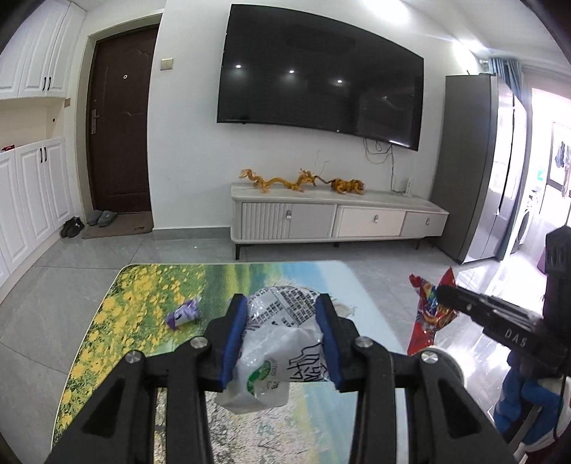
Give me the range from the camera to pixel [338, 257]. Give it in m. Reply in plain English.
The camera sees pixel [338, 257] at a depth of 1.53 m.
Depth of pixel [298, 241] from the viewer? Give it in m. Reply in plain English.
Relative to the camera, pixel [298, 241] sits at a depth of 1.44 m.
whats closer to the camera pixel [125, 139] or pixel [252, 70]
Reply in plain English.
Pixel [125, 139] and pixel [252, 70] differ in depth, and the closer of them is pixel [252, 70].
